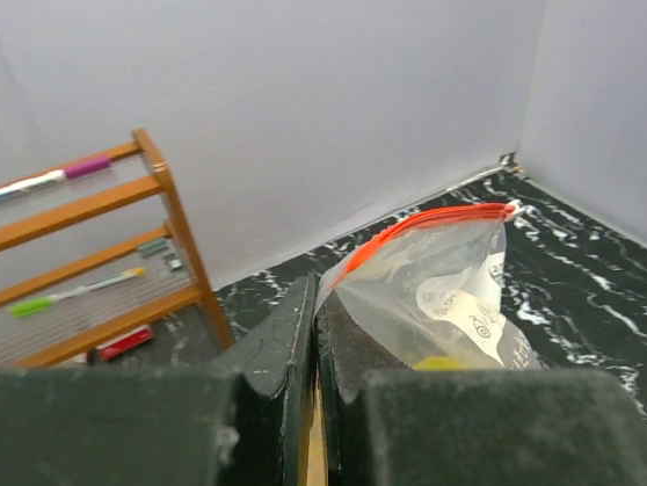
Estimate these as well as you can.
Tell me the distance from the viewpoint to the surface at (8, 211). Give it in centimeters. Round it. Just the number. 40
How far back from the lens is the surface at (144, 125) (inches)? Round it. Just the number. 22
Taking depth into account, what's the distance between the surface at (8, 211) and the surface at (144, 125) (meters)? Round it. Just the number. 0.21
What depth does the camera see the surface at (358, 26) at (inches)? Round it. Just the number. 25
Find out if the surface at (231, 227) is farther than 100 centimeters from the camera no
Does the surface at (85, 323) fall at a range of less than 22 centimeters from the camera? no
